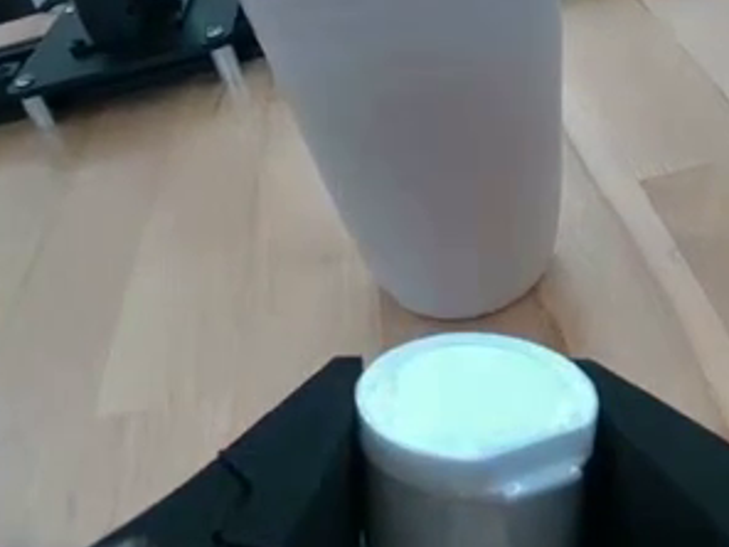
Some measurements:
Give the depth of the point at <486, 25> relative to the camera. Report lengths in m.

0.17 m

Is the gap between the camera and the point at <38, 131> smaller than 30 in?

yes

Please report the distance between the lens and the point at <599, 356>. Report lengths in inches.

9 in

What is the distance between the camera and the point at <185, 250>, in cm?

31 cm

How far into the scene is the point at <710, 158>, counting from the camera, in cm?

27 cm

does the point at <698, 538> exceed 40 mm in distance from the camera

yes

